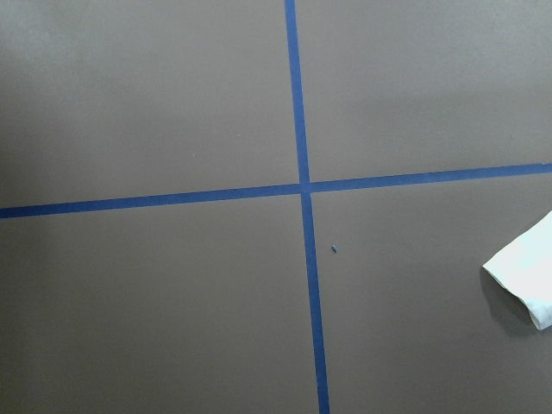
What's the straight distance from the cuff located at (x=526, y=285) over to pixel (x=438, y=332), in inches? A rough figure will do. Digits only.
4
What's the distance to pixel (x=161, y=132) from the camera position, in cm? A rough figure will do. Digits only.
39
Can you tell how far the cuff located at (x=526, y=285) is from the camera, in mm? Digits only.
365
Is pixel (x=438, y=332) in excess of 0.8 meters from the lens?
no
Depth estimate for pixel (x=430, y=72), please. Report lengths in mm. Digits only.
390
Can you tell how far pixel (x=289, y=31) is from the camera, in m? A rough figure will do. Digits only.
0.39
